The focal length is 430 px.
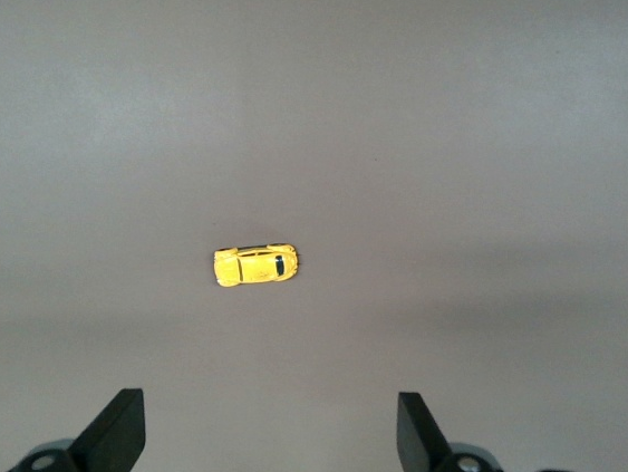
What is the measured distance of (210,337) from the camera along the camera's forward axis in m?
0.580

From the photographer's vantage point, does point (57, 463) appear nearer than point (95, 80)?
Yes

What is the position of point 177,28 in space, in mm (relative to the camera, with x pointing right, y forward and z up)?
(-163, 512, 248)

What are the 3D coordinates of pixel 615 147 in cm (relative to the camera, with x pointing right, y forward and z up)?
(36.3, 52.6, 10.6)

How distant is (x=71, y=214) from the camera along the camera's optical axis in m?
0.553

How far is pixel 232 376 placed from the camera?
58.9 cm

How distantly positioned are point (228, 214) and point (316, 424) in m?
0.316

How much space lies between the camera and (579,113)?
1.710ft

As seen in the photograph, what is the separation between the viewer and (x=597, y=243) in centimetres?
54.6

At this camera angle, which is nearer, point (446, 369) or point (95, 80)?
point (95, 80)

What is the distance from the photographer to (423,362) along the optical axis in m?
0.579

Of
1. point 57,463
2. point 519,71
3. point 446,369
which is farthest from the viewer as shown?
point 446,369

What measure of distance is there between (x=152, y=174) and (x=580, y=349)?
0.602 meters

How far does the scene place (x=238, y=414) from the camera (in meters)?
0.599

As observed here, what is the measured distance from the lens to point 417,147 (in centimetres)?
53.2

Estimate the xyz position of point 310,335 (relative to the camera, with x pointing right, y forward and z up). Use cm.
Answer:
(-0.5, 57.7, -13.3)

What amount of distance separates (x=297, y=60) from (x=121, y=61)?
0.705 feet

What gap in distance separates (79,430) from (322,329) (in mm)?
387

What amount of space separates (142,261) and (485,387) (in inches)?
19.32

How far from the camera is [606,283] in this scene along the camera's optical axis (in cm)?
55.4

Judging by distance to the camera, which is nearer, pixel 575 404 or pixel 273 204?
pixel 273 204

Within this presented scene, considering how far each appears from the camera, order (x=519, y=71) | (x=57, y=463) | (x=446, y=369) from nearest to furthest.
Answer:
(x=57, y=463) < (x=519, y=71) < (x=446, y=369)

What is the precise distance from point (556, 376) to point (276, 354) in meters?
0.376
